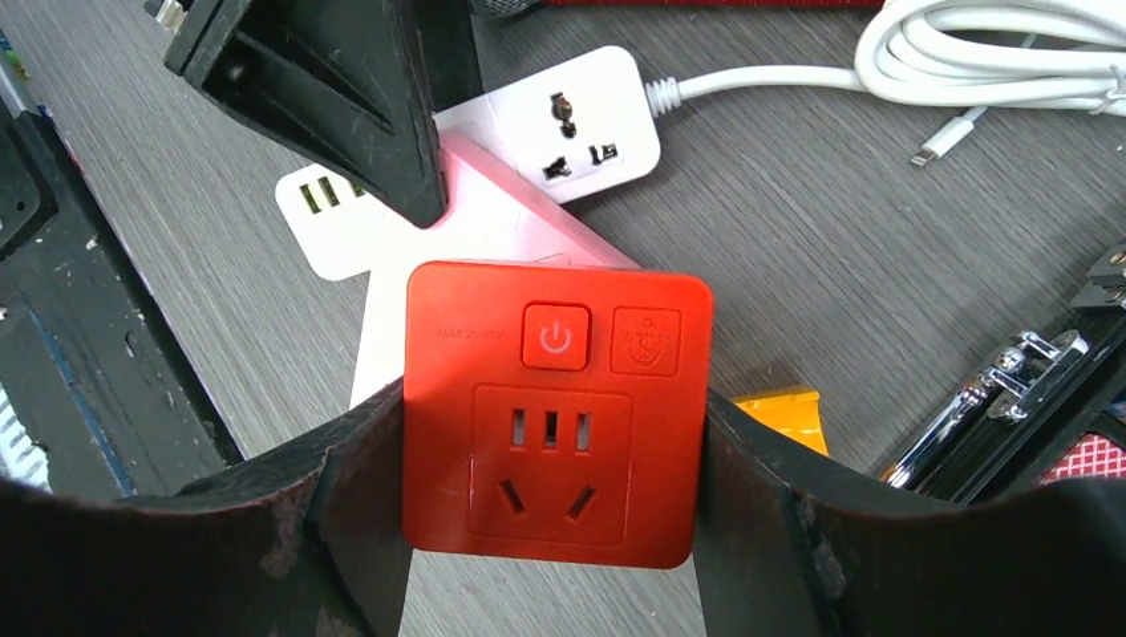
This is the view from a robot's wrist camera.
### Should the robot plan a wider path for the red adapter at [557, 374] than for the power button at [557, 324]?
yes

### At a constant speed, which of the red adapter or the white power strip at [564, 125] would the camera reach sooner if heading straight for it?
the red adapter

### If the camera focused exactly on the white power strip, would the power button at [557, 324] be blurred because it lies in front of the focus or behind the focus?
in front of the focus

